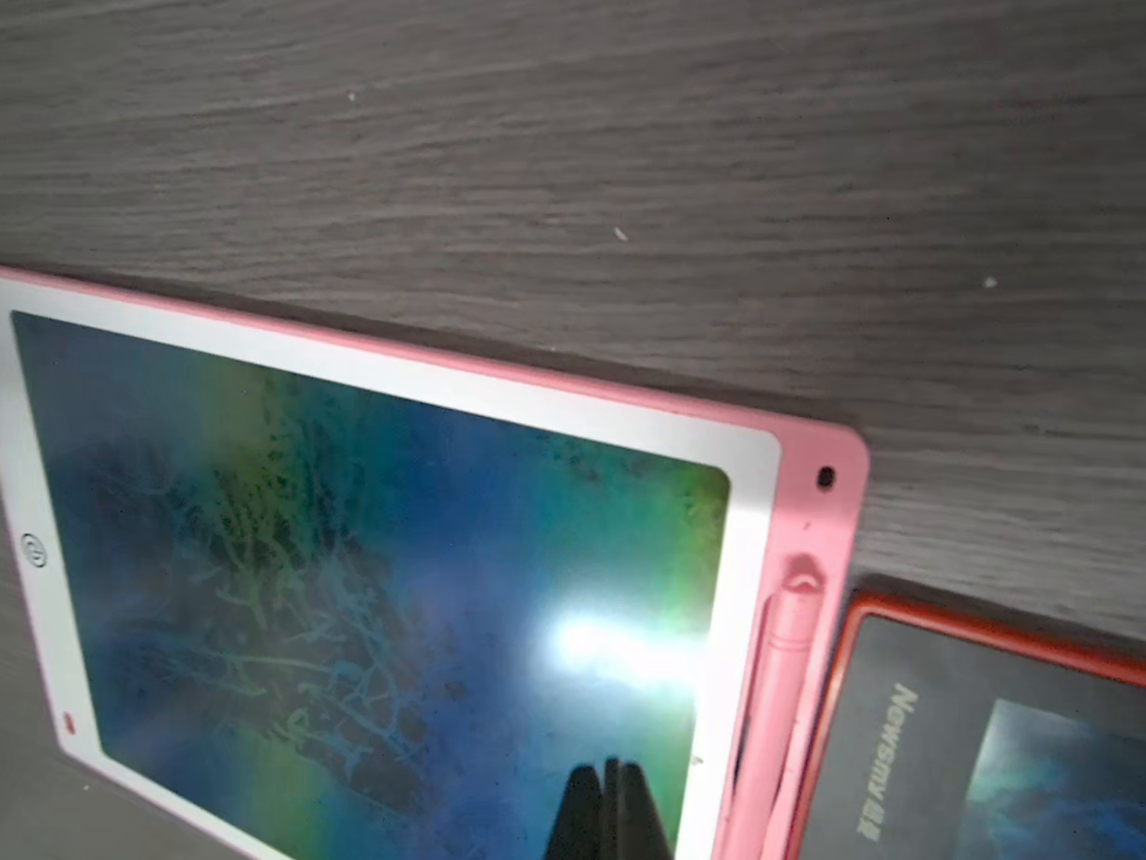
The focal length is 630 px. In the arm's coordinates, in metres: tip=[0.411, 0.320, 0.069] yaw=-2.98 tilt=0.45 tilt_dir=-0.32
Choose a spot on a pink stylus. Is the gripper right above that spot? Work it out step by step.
Pink stylus: pixel (791, 615)
Going straight down, the gripper lands at: (715, 627)
Error right in the image ~ 0.016 m
Error up in the image ~ 0.006 m
Image right, in the arm's axes = (cos(yaw), sin(yaw)) = (cos(-2.98), sin(-2.98)) = (-0.987, -0.161)
Image up, in the arm's axes = (-sin(yaw), cos(yaw)) = (0.161, -0.987)
Move = error right * image right + error up * image up = 0.016 * (-0.987, -0.161) + 0.006 * (0.161, -0.987) = (-0.015, -0.008) m
New position = tip + move = (0.411, 0.320) + (-0.015, -0.008) = (0.396, 0.312) m
Length of the move = sqrt((-0.015)**2 + (-0.008)**2) = 0.017 m
Lined up (within 0.02 m)? 0.017 < 0.02, so yes
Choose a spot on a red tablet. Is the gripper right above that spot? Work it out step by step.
Red tablet: pixel (1070, 816)
Going straight down, the gripper lands at: (715, 627)
Error right in the image ~ 0.070 m
Error up in the image ~ -0.024 m
Image right, in the arm's axes = (cos(yaw), sin(yaw)) = (cos(-2.98), sin(-2.98)) = (-0.987, -0.161)
Image up, in the arm's axes = (-sin(yaw), cos(yaw)) = (0.161, -0.987)
Move = error right * image right + error up * image up = 0.070 * (-0.987, -0.161) + (-0.024) * (0.161, -0.987) = (-0.073, 0.012) m
New position = tip + move = (0.411, 0.320) + (-0.073, 0.012) = (0.338, 0.332) m
Length of the move = sqrt((-0.073)**2 + 0.012**2) = 0.074 m
Lined up (within 0.02 m)? 0.074 >= 0.02, so no
